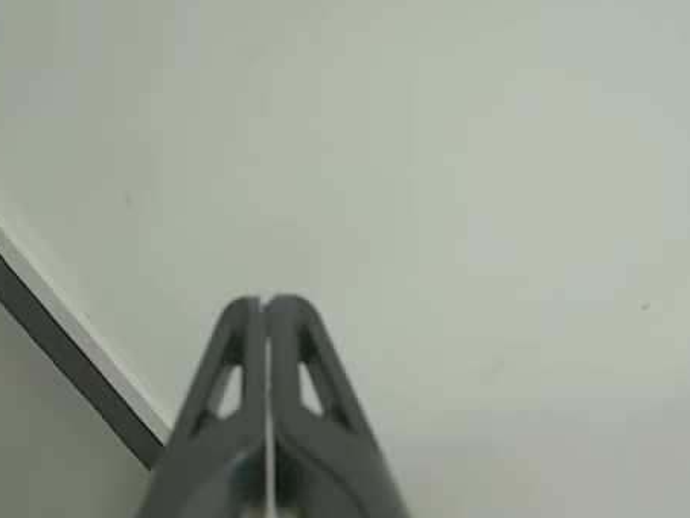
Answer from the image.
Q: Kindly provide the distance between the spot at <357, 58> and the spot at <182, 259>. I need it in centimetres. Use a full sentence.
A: The vector from the spot at <357, 58> to the spot at <182, 259> has a length of 26.7 cm.
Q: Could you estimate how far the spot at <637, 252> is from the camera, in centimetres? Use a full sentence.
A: The range from the camera to the spot at <637, 252> is 74.2 cm.
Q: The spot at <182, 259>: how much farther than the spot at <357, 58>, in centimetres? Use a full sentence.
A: In this image, the spot at <182, 259> is behind the spot at <357, 58> by roughly 11.3 cm.
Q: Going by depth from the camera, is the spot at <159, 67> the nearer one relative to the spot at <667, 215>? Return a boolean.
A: true
